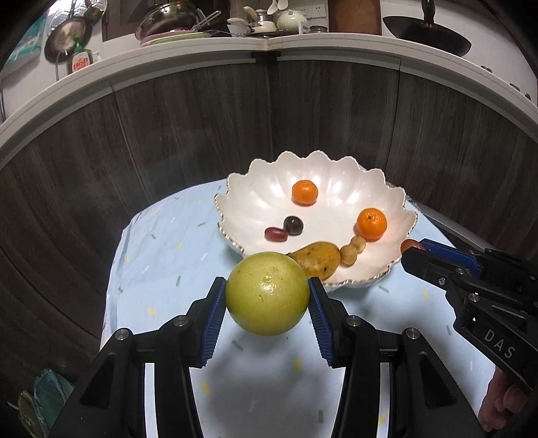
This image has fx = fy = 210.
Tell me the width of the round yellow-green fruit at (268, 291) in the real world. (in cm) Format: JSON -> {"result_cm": 4.3}
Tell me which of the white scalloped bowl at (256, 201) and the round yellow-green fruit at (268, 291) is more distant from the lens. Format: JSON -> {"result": "white scalloped bowl"}
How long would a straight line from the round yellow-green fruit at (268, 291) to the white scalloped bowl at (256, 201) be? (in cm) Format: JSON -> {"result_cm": 26.3}
